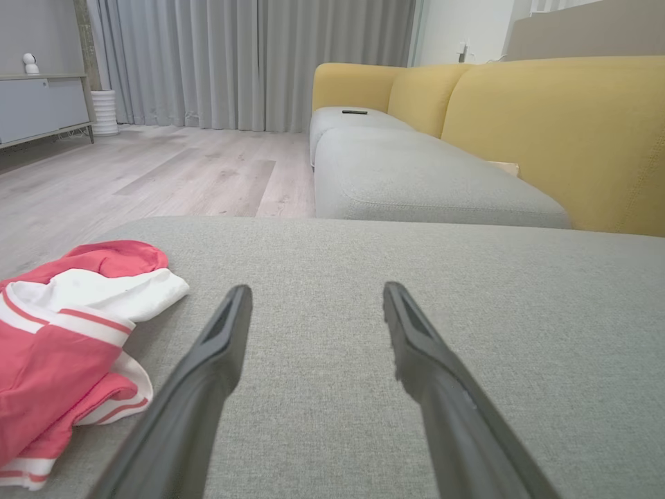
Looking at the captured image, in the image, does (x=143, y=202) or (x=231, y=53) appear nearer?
(x=143, y=202)

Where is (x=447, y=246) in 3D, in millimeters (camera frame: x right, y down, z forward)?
(148, -4, 445)

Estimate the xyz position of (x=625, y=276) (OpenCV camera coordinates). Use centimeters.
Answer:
(34.5, 3.2, 40.2)

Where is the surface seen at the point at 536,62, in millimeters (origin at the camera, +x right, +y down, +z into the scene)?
(666, -613, 1135)

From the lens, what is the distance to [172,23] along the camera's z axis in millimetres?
3288

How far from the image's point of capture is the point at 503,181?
0.920m

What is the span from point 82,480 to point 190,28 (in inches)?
162.28

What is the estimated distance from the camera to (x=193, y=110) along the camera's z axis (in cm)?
366.4

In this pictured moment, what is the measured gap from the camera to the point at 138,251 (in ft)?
1.235

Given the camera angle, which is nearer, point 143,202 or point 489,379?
point 489,379

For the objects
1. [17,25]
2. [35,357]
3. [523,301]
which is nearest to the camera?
[35,357]

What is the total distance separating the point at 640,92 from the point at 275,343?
91.5 centimetres

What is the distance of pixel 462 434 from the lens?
5.9 centimetres

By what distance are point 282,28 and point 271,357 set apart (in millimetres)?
3920

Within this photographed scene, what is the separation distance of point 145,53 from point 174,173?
7.397ft

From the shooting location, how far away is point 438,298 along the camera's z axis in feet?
1.094

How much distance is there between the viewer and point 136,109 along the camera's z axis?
360.8 centimetres

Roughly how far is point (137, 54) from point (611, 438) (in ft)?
14.396

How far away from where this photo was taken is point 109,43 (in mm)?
3286

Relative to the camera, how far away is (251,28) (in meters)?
3.366

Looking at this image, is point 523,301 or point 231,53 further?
point 231,53

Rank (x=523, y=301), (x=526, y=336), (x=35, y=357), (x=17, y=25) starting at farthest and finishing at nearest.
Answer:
(x=17, y=25) → (x=523, y=301) → (x=526, y=336) → (x=35, y=357)

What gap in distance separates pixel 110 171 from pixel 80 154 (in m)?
0.574
